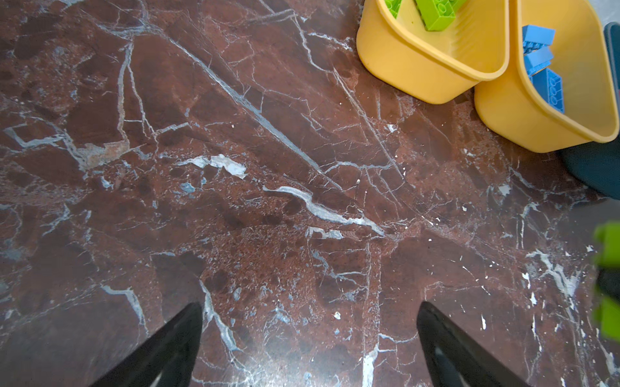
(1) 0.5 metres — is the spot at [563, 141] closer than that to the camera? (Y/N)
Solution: Y
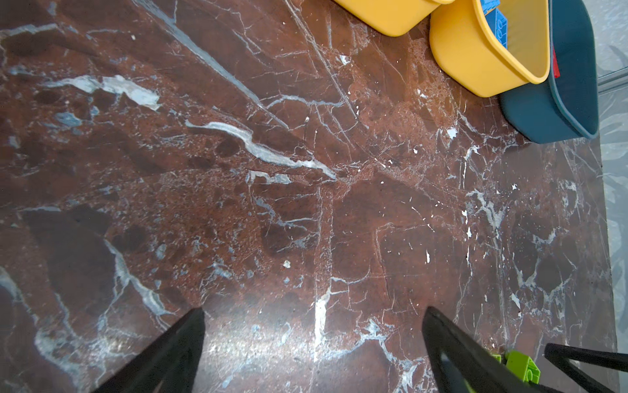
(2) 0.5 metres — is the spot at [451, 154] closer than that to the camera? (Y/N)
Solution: Y
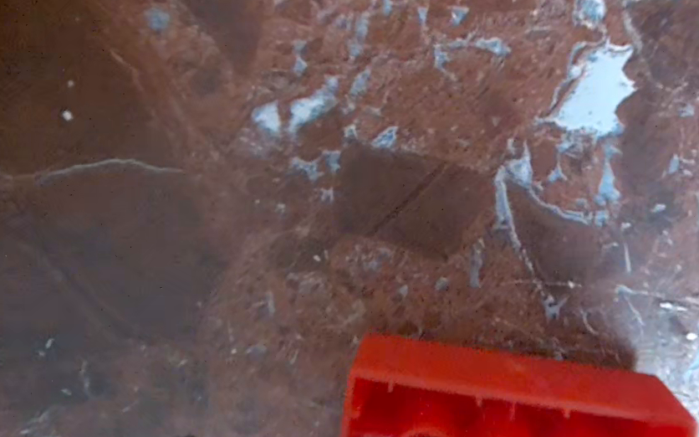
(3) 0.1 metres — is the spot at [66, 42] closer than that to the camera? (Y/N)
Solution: N
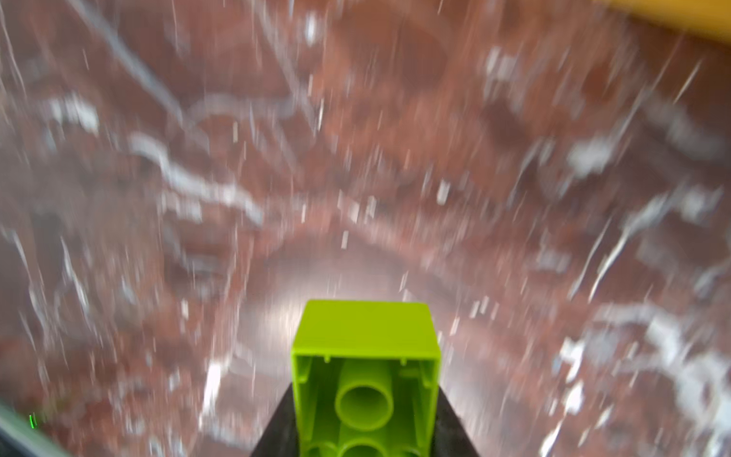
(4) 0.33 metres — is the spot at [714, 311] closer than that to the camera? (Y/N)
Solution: Y
